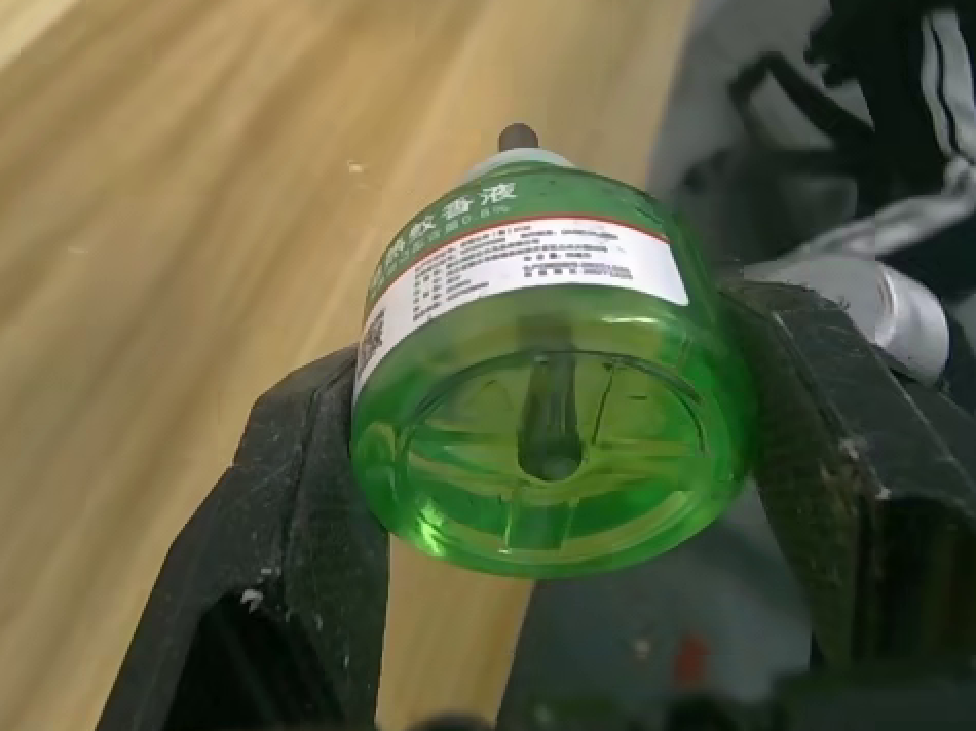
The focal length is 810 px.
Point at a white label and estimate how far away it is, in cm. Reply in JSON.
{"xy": [533, 241], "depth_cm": 8.3}
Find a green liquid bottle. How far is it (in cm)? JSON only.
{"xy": [541, 372], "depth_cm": 7.9}
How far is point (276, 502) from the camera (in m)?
0.069
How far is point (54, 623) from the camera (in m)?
0.221
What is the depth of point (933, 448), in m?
0.064
